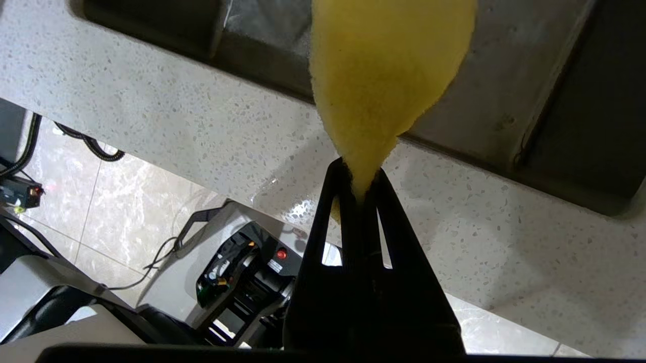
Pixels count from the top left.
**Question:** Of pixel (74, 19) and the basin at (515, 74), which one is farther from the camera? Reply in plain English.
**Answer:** Of the basin at (515, 74) and pixel (74, 19), the more distant from the viewpoint is the basin at (515, 74).

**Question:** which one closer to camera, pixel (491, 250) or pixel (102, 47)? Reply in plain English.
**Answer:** In the depth comparison of pixel (491, 250) and pixel (102, 47), the closer one is pixel (491, 250).

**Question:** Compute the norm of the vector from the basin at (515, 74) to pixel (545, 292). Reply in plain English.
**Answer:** In the real scene, the basin at (515, 74) and pixel (545, 292) are separated by 29.0 centimetres, point to point.

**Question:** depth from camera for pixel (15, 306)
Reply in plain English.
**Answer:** The depth of pixel (15, 306) is 34.3 centimetres.

